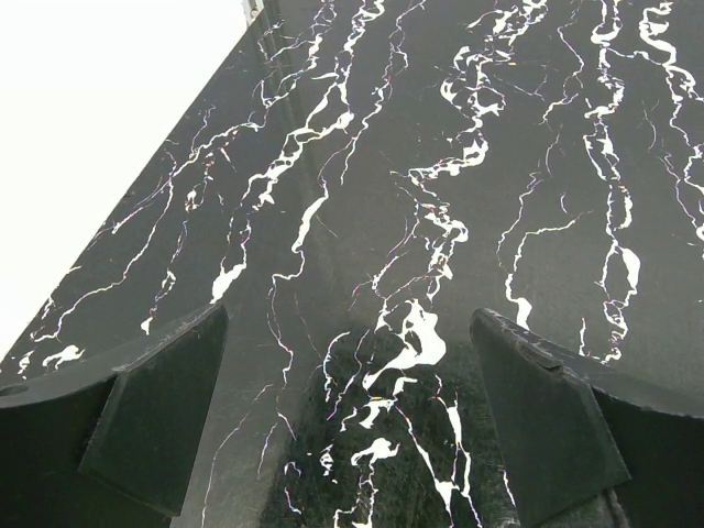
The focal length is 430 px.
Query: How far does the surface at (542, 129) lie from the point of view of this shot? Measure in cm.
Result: About 31.3 cm from the camera.
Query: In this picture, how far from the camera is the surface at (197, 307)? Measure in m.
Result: I'd estimate 0.259 m.
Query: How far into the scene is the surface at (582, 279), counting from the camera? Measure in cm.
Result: Close to 24.4 cm.
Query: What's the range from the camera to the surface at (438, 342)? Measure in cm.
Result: 23.2 cm, roughly.
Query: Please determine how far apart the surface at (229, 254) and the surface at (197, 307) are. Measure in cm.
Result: It comes to 4.0 cm.
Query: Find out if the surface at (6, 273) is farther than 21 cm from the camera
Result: yes
